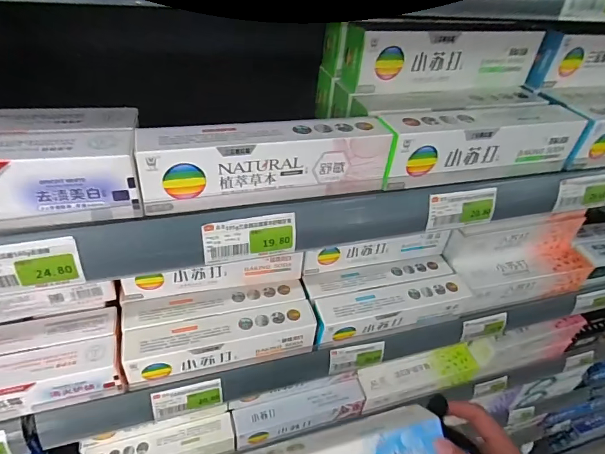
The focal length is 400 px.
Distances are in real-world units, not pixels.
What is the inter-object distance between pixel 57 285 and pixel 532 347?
2.758 feet

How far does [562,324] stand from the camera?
79.2cm

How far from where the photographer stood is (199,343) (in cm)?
46.0

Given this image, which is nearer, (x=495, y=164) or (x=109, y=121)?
(x=109, y=121)

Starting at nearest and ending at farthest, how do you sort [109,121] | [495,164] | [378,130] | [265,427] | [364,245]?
[109,121], [378,130], [495,164], [364,245], [265,427]

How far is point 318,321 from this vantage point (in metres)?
0.502

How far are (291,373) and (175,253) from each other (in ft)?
1.389

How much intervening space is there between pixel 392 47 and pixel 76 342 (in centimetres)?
45.4

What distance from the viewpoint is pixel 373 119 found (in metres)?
0.370

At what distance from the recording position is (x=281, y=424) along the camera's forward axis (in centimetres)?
66.2

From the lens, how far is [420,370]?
0.745 meters

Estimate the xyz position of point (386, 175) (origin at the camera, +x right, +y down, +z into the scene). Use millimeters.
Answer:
(77, -48, 373)

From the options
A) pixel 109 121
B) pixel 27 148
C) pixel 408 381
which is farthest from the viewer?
pixel 408 381

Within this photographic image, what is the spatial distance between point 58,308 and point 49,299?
0.017 metres

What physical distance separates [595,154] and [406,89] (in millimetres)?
224

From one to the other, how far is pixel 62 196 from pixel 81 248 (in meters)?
0.042

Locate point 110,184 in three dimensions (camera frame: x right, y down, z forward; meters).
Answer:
(-0.141, -0.031, 0.297)

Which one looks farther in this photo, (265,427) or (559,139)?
(265,427)

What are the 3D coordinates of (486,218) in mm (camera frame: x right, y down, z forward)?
(195, -9, 429)

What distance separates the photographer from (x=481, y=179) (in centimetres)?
40.8

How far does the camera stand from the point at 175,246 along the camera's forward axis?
1.093 ft

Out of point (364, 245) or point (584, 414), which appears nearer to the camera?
point (364, 245)

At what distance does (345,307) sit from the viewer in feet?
1.691
